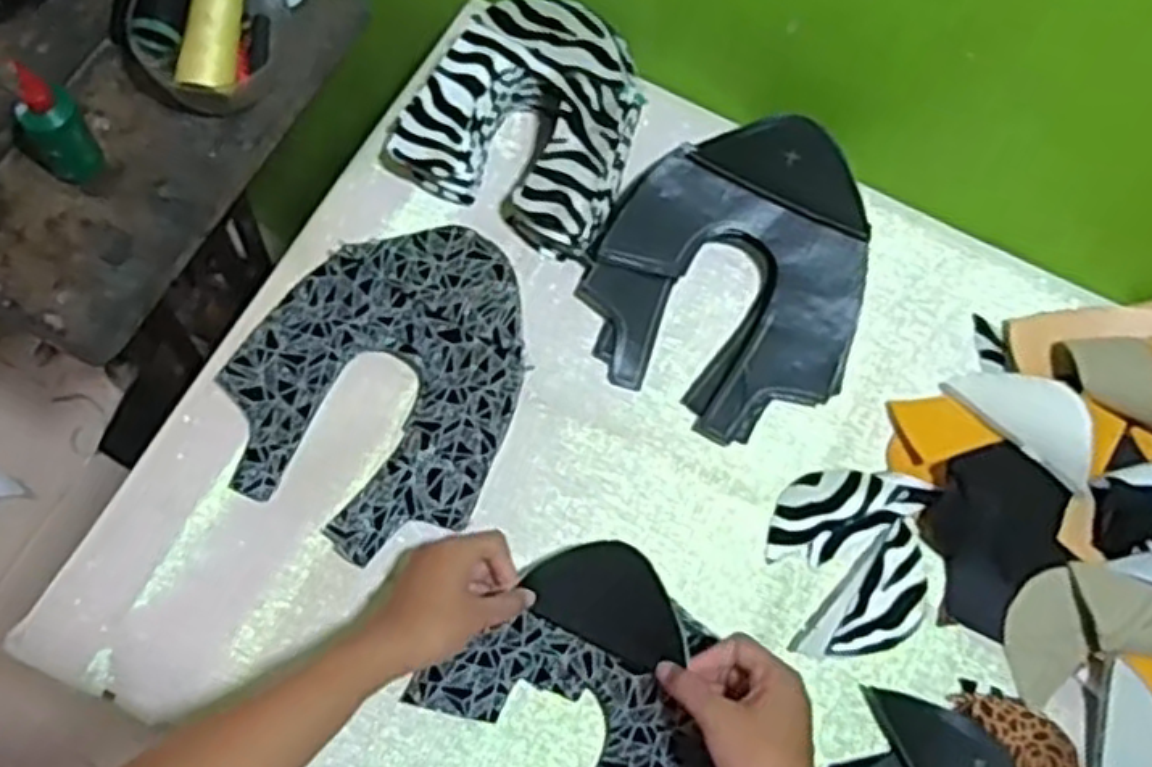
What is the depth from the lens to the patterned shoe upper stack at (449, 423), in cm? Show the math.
Edges: (366, 241), (366, 565)
Physical size parallel to the image plane ≈ 23.1 cm
Size in pixels = 565 − 241 = 324 px
Focal length ≈ 960 px
Depth = focal length × physical size / size in pixels = 960 × 23.1 / 324 = 68.4 cm
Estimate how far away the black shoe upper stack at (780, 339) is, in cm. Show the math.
Edges: (734, 127), (734, 443)
Physical size parallel to the image plane ≈ 23.1 cm
Size in pixels = 443 − 127 = 316 px
Depth = focal length × physical size / size in pixels = 960 × 23.1 / 316 = 70.2 cm
